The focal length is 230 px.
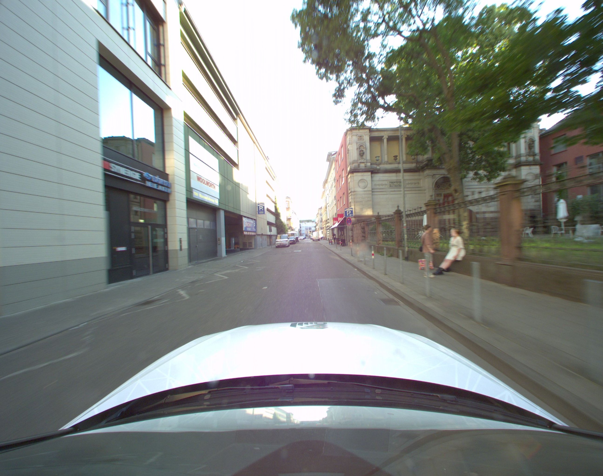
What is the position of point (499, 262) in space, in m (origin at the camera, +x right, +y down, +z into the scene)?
(4.84, 0.64, 5.64)

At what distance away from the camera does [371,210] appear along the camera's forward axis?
24152mm

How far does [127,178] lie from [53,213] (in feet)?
11.0

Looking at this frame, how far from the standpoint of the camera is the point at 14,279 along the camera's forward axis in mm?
5239

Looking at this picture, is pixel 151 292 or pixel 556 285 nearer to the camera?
pixel 556 285

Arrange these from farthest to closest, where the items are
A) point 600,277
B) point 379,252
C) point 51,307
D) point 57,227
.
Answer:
point 379,252
point 57,227
point 51,307
point 600,277

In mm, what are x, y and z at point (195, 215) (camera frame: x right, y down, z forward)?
(-7472, -1419, 15361)

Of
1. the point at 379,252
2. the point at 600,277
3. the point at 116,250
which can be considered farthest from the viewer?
the point at 379,252

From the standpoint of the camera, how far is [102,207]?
7.49 metres

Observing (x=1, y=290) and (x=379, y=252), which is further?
(x=379, y=252)

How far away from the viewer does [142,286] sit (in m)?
7.92

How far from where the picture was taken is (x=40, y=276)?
5729mm

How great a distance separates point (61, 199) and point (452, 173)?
1286cm

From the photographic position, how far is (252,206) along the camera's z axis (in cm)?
2874

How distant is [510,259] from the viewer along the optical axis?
5407 millimetres

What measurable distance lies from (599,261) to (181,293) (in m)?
9.70

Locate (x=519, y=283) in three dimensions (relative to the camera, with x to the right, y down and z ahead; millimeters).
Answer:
(4842, 1039, 5111)

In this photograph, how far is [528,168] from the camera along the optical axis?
2390 centimetres

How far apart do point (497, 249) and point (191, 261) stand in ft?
49.6

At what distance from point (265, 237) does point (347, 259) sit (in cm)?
2532

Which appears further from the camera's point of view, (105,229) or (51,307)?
(105,229)

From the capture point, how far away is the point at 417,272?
764 centimetres

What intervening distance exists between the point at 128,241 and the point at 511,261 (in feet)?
41.6
